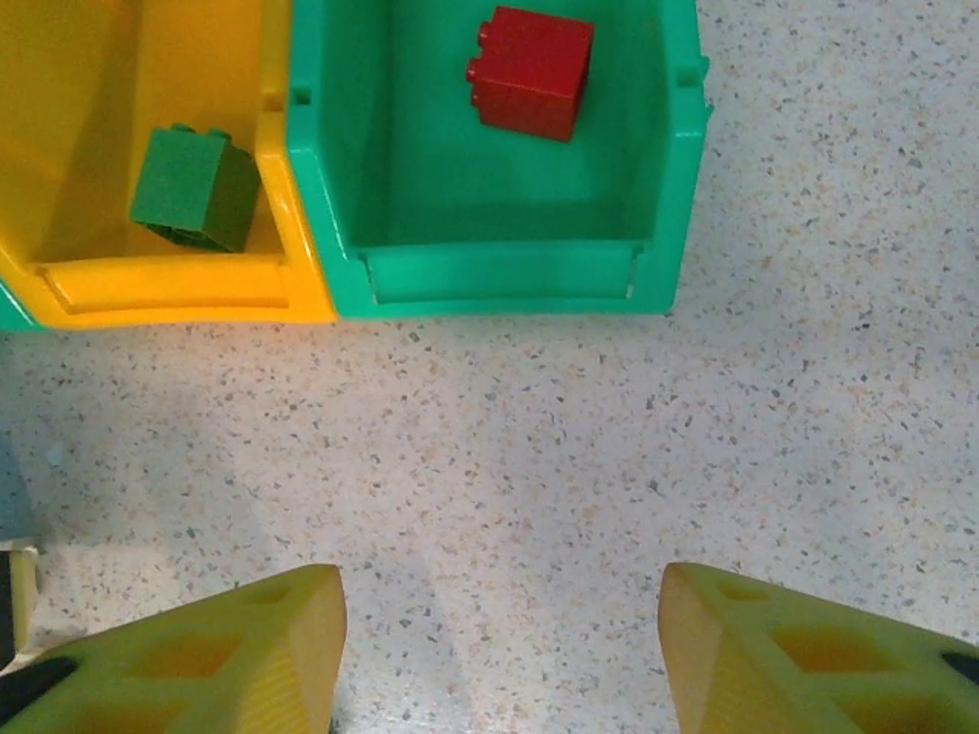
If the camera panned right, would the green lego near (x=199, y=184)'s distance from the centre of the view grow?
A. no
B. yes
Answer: B. yes
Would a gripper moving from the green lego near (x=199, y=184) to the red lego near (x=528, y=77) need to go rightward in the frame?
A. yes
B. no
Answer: A. yes
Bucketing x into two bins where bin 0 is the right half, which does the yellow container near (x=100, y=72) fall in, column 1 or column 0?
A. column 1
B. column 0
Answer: A. column 1
